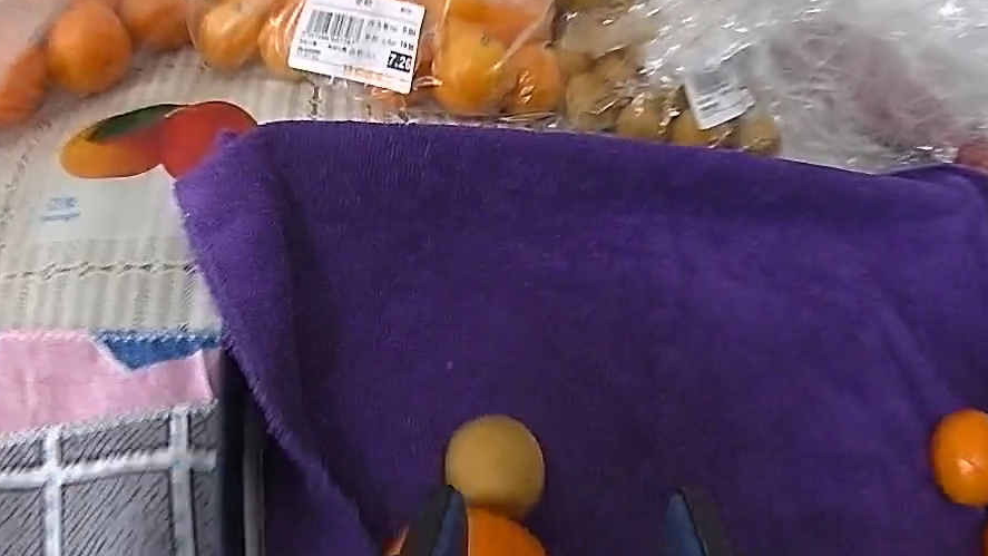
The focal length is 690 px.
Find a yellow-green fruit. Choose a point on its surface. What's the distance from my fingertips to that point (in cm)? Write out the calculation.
Where the fingertips would meet: pixel (566, 511), depth ≈ 13.1 cm
Yellow-green fruit: pixel (495, 465), depth ≈ 16.9 cm
Ahead = object depth − fingertip depth = 16.9 − 13.1 = 3.8 cm
Right of the fingertips ≈ -1.8 cm
Down from the fingertips ≈ -0.2 cm
Distance = √(ahead² + right² + down²) = √(3.8² + (-1.8)² + (-0.2)²) = 4.2 cm
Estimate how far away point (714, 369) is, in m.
0.236
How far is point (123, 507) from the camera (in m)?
0.151
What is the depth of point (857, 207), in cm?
28.7
